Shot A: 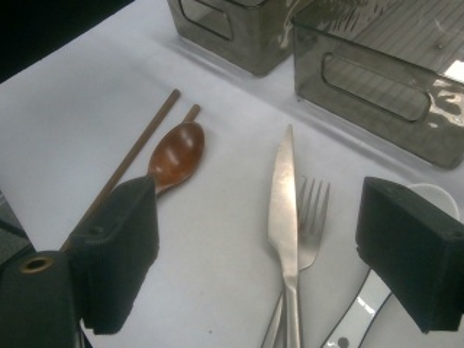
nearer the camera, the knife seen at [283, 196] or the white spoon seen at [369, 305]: The white spoon
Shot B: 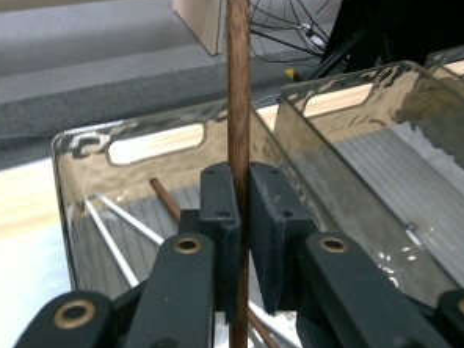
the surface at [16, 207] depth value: 29.7cm
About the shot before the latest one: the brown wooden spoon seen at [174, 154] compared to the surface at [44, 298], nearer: The surface at [44, 298]
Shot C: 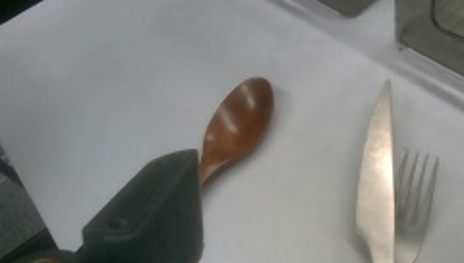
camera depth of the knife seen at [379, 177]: 22.1cm
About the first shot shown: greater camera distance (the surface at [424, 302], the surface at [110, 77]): The surface at [110, 77]
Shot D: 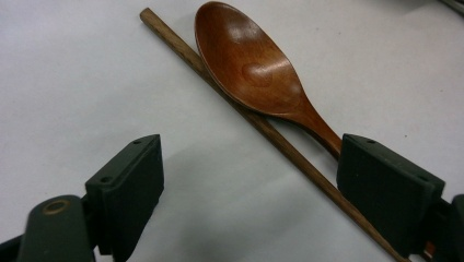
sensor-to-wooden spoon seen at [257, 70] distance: 12.1cm
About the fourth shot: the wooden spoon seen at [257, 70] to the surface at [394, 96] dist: 8.2cm
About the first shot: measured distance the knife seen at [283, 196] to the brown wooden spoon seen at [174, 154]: 10.0cm
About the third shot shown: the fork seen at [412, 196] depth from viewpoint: 22.5cm
